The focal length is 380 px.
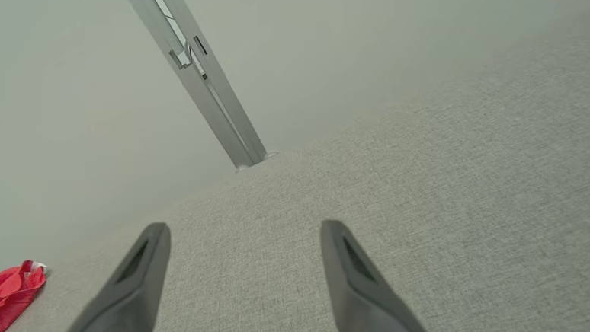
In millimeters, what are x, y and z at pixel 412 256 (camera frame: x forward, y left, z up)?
(249, -74, -58)

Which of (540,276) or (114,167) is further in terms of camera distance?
(114,167)

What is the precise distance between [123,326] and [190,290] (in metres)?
0.247

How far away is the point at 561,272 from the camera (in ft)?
0.683

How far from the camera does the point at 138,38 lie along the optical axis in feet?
2.162

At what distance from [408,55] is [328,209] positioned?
494mm

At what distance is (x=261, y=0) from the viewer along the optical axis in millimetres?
655

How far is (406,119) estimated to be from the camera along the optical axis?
40.0 cm

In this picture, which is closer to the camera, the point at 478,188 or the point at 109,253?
the point at 478,188

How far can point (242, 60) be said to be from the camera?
0.698 meters

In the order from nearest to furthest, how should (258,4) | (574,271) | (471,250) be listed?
1. (574,271)
2. (471,250)
3. (258,4)

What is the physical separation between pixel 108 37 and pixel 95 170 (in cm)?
28.4

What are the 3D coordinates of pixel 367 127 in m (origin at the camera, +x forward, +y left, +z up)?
(0.427, -0.076, 0.040)

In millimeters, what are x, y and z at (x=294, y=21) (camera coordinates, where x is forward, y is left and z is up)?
(676, 3, 245)

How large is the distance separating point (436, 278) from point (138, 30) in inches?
24.96

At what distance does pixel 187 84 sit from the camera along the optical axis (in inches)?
27.86

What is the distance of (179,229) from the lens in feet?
1.321

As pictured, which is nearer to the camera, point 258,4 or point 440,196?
point 440,196

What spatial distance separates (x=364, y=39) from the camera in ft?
2.304

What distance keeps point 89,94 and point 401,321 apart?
762 millimetres

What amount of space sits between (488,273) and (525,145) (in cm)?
11.9

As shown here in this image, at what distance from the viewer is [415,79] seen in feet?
2.439

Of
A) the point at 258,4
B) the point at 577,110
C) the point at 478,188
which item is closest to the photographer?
the point at 478,188
